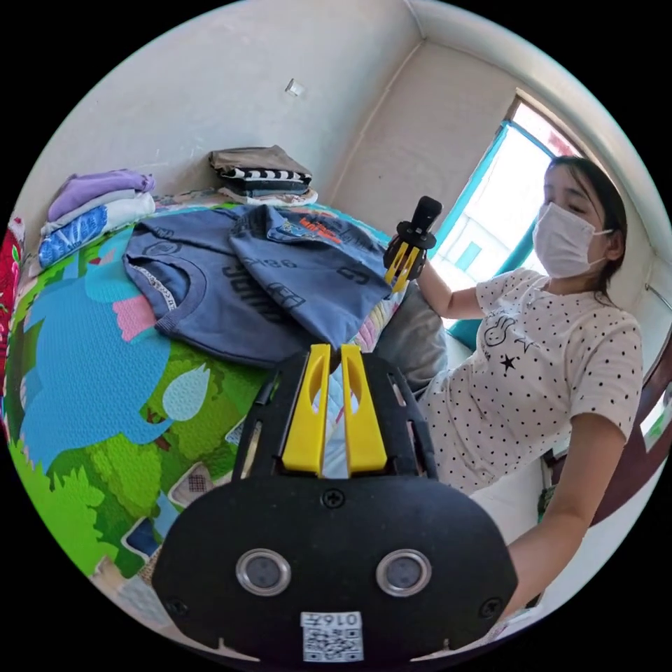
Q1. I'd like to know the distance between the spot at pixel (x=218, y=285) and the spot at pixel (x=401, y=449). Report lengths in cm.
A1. about 32.9 centimeters

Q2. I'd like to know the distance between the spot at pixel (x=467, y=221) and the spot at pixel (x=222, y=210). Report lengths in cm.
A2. about 208.4 centimeters

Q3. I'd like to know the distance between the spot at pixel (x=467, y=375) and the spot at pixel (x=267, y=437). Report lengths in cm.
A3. about 46.3 centimeters

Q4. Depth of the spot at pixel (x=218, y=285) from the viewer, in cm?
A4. about 27.6 centimeters

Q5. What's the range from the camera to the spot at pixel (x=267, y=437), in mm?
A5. about 66 millimeters

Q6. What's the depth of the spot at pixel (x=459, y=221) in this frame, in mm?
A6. about 1532 millimeters

